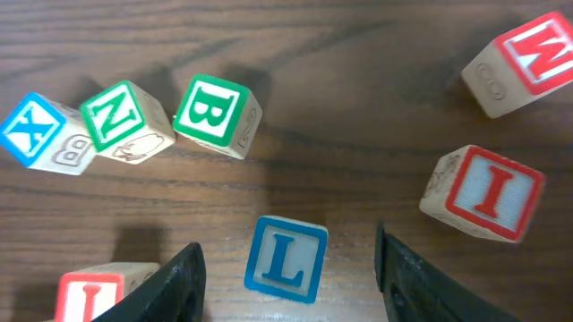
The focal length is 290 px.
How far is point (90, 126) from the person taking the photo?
0.465 ft

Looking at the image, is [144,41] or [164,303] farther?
[144,41]

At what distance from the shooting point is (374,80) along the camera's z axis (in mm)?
160

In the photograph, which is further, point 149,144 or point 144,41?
point 144,41

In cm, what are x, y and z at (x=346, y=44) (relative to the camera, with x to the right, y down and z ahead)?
(3.6, -6.6, 16.6)

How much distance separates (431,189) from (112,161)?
17.4cm

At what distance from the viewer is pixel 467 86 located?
15.2 centimetres

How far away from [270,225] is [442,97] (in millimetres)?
113

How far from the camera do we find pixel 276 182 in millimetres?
155

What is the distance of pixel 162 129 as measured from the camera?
154 millimetres

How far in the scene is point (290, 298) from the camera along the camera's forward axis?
0.113 metres

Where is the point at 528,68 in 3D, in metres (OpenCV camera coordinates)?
(0.102, -0.038, 0.120)

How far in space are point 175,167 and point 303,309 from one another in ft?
0.333

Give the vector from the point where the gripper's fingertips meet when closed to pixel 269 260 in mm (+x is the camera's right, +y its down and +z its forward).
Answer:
(-6, 6, 22)

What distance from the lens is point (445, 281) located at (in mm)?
64

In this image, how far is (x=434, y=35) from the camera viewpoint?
16.0cm

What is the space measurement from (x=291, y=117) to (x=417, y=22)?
90mm

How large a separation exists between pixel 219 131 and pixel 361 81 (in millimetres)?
83

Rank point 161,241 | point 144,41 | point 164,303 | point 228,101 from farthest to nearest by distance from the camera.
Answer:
point 144,41 > point 161,241 > point 228,101 > point 164,303

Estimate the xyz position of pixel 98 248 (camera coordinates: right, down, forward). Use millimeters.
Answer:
(-103, 50, 161)

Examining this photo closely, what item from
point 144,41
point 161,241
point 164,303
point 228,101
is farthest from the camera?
point 144,41

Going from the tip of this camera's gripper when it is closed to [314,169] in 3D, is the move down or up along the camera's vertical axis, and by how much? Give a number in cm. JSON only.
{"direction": "up", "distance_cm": 3.0}

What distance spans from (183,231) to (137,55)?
0.375 ft

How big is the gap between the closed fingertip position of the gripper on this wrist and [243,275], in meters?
0.062

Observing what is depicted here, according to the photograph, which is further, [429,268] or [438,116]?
[438,116]

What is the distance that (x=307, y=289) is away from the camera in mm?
113

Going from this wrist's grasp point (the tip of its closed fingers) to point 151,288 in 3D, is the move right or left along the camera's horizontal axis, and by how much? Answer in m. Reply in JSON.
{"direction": "left", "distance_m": 0.031}
